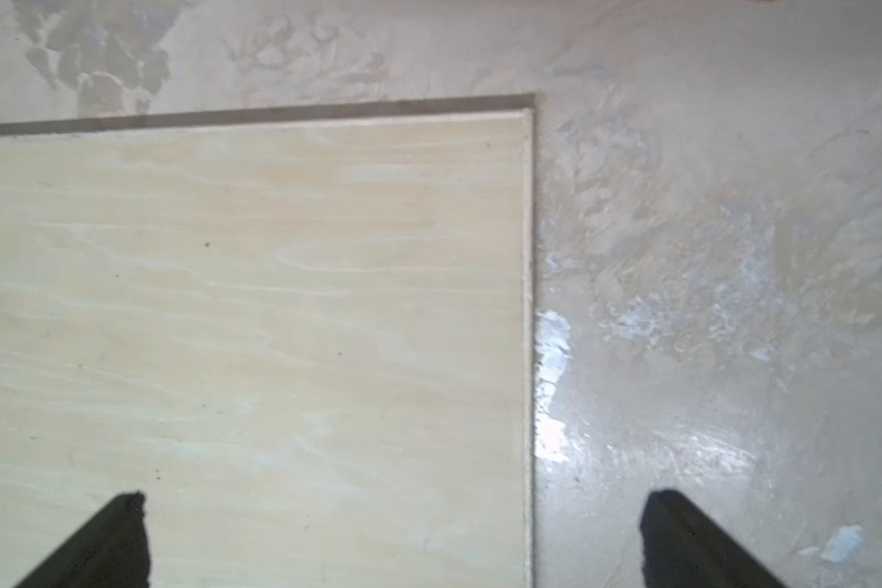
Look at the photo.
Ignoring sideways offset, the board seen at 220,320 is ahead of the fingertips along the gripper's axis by 14.7 cm.
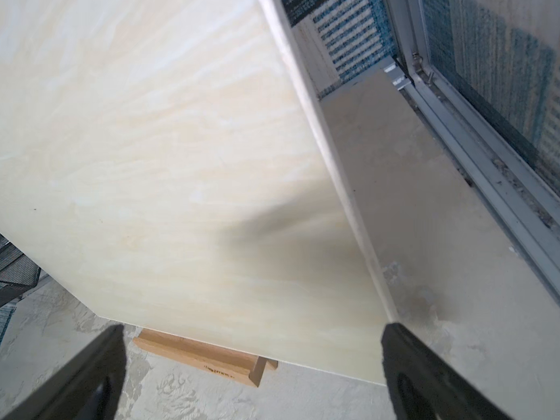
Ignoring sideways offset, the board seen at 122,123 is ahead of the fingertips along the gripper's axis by 6.7 cm.
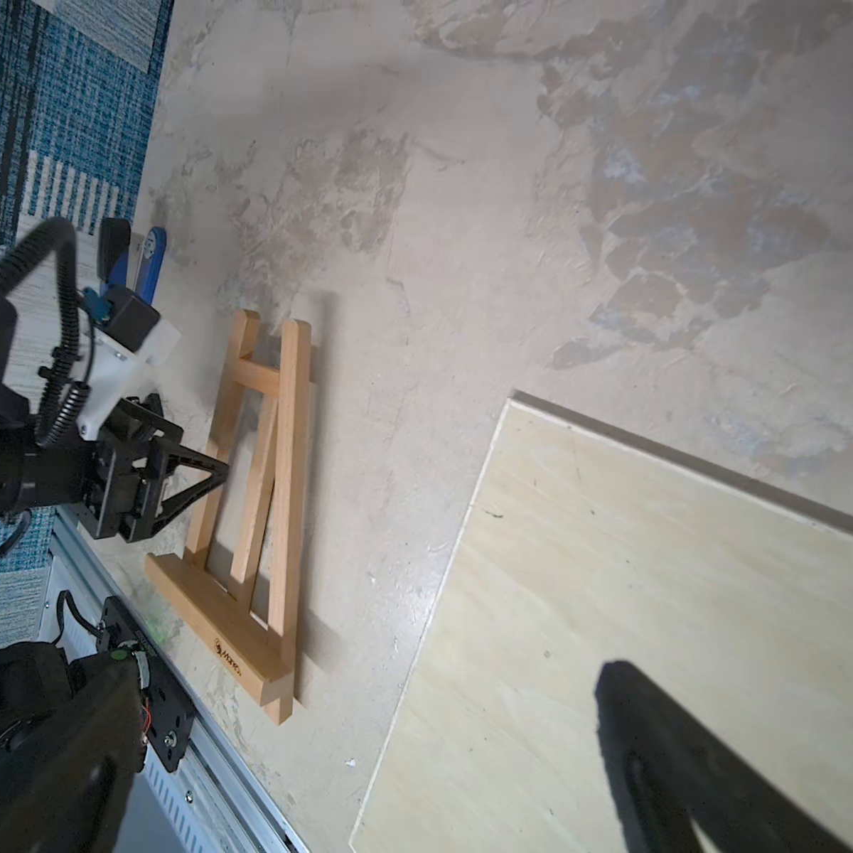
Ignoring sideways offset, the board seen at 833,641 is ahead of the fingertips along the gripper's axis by 6.7 cm.
